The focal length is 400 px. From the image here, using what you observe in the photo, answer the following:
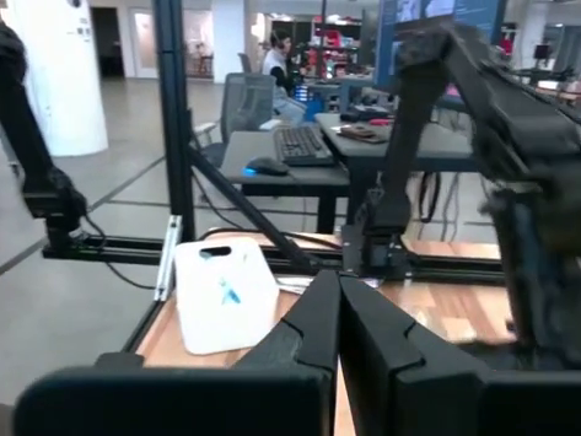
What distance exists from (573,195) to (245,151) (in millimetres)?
1119

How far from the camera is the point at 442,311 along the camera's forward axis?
66.0 centimetres

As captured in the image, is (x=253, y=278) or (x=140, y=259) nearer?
(x=253, y=278)

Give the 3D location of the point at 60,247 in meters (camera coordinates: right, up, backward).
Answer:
(-0.439, -0.056, -0.770)

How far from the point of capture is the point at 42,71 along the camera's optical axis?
145.89 inches

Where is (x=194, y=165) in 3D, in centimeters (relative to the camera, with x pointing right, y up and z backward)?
(-16.4, 9.1, -68.8)

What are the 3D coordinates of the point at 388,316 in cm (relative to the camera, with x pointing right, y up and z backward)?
(1.9, -1.9, -7.6)

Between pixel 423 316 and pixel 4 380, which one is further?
pixel 4 380

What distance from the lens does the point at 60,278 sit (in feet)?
7.305

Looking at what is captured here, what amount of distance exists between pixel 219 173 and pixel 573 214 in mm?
543

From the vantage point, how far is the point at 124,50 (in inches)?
196.60

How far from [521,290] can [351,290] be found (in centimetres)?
29.0

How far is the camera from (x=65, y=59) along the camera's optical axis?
12.219 ft

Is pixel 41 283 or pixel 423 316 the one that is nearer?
pixel 423 316

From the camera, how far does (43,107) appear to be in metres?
3.859

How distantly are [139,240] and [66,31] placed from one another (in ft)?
12.256

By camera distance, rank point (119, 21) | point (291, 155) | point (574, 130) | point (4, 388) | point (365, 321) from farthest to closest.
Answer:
point (119, 21)
point (4, 388)
point (291, 155)
point (574, 130)
point (365, 321)

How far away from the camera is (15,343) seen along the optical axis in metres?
1.745

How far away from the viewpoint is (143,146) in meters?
4.661

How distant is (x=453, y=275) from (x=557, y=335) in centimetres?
45.5

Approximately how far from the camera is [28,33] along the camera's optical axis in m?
3.555

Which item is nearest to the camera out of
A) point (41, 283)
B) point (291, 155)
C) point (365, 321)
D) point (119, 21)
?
point (365, 321)

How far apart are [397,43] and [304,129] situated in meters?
0.444
